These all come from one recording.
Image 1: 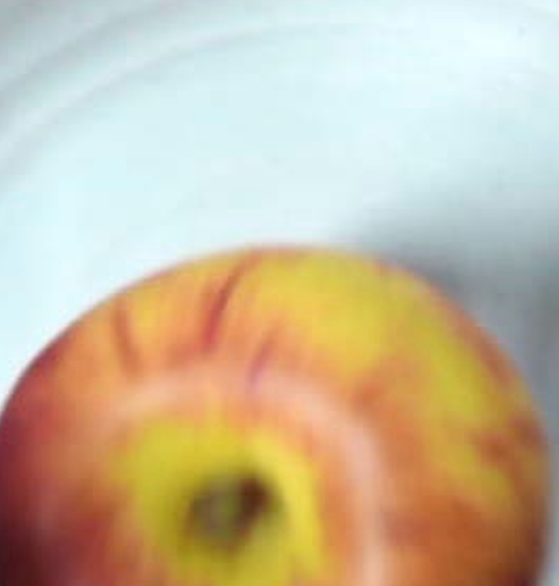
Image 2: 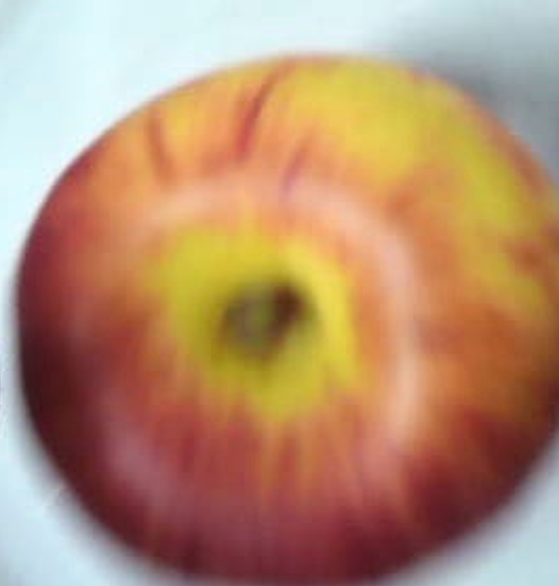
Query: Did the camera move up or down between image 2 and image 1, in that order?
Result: up
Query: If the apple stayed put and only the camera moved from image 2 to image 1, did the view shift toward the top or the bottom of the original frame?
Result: the top
